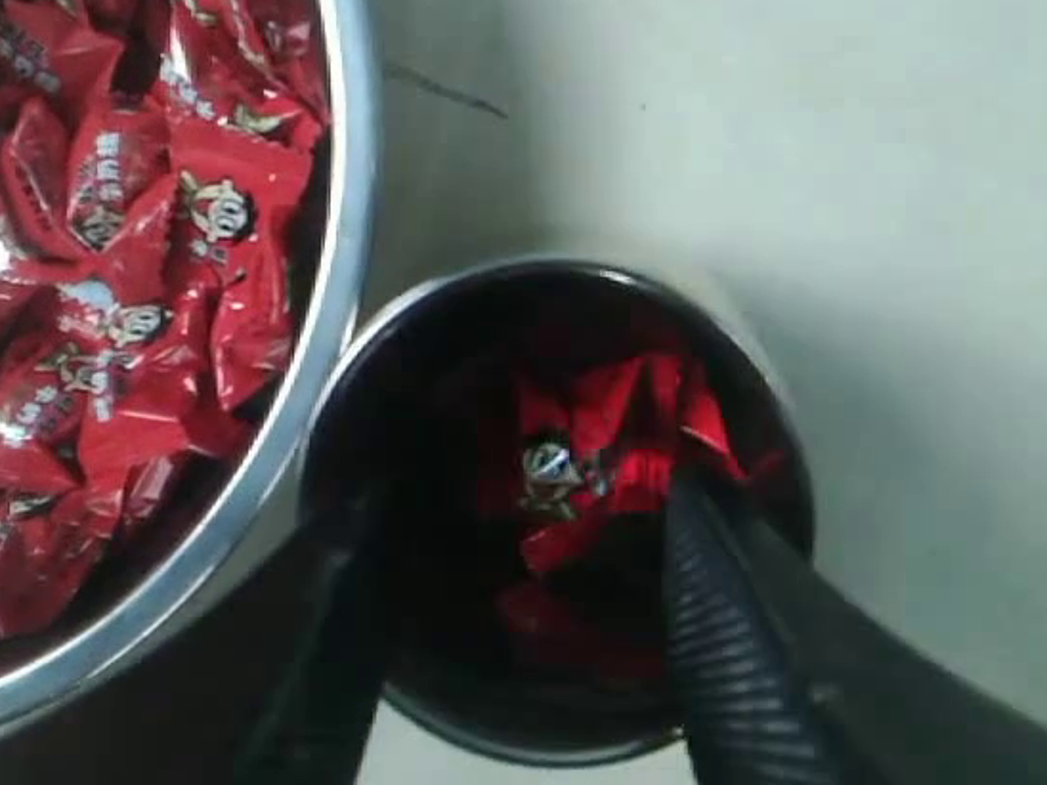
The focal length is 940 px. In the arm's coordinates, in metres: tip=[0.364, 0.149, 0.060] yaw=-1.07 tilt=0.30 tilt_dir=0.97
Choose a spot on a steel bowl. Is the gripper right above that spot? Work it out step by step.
Steel bowl: pixel (18, 678)
Where the gripper would land: (543, 503)
Offset right in the image ≈ -0.097 m
Offset up in the image ≈ -0.045 m
Image right, in the arm's axes = (cos(yaw), sin(yaw)) = (cos(-1.07), sin(-1.07)) = (0.480, -0.877)
Image up, in the arm's axes = (-sin(yaw), cos(yaw)) = (0.877, 0.480)
Move = offset right × image right + offset up × image up = -0.097 × (0.480, -0.877) + (-0.045) × (0.877, 0.480) = (-0.086, 0.063) m
Target = tip + move = (0.364, 0.149) + (-0.086, 0.063) = (0.278, 0.212) m
Distance to move = √((-0.086)² + 0.063²) = 0.107 m
Lined up (within 0.02 m)? 0.107 ≥ 0.02, so no
